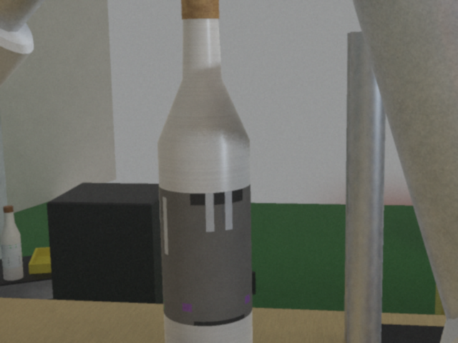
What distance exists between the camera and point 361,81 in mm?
400

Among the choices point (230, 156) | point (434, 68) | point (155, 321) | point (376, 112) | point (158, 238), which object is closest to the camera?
point (434, 68)

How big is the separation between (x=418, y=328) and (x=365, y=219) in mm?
257

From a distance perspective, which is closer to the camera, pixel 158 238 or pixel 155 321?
pixel 155 321

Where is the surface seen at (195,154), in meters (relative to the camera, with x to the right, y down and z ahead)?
(-0.026, -0.013, 0.556)

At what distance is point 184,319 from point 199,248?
6.2 centimetres

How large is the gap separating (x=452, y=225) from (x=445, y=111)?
0.036m

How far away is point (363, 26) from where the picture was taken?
23.4 centimetres

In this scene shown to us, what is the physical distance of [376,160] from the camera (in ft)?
1.336

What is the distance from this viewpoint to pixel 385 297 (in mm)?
3242

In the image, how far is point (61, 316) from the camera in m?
0.715

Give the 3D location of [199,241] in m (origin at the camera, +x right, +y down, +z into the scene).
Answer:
(-0.023, 0.055, 0.568)

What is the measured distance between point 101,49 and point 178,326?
5.419 meters

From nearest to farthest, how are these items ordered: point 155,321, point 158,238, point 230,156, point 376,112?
point 376,112, point 230,156, point 155,321, point 158,238

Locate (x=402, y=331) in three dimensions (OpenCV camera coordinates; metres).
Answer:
(0.150, 0.139, 0.622)

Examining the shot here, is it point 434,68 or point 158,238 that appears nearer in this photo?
point 434,68

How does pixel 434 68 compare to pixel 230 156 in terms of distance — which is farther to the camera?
pixel 230 156

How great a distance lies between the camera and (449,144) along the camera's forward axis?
0.215 metres

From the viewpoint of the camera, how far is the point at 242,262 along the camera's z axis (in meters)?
0.586

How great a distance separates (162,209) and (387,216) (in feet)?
13.909

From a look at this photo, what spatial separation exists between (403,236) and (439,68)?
13.600 feet

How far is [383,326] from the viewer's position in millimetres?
633

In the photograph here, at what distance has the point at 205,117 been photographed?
0.560 metres
